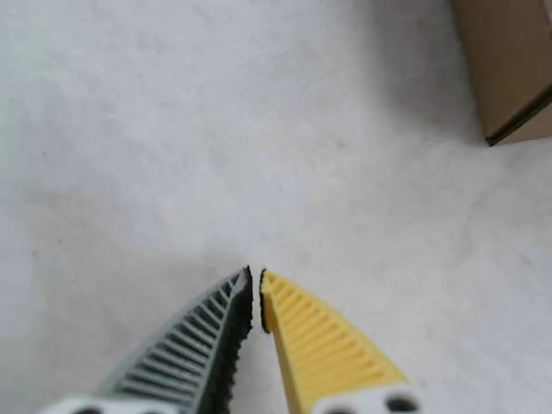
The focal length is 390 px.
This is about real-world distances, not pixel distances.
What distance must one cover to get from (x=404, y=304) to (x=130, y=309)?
0.122 meters

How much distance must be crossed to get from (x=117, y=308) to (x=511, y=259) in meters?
0.175

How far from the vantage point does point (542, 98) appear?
0.127 meters

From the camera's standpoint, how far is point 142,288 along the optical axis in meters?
0.180

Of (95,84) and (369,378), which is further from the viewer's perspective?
(95,84)

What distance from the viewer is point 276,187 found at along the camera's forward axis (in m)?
0.180

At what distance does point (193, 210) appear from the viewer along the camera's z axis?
0.599 feet

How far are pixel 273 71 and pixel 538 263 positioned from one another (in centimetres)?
14.5

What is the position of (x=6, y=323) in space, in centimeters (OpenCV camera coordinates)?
(-12.8, 5.5, 18.3)

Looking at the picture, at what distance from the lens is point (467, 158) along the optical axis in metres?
0.173

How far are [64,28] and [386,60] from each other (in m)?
0.167

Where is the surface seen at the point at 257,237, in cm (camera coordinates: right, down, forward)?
(-0.9, 1.4, 17.7)

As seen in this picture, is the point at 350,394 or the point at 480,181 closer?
the point at 350,394

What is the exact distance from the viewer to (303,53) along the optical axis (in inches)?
7.43

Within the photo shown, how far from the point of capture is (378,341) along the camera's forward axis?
0.166 m

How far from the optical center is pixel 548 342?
15.9cm

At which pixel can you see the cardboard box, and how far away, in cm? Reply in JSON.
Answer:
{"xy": [509, 70], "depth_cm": 14.3}
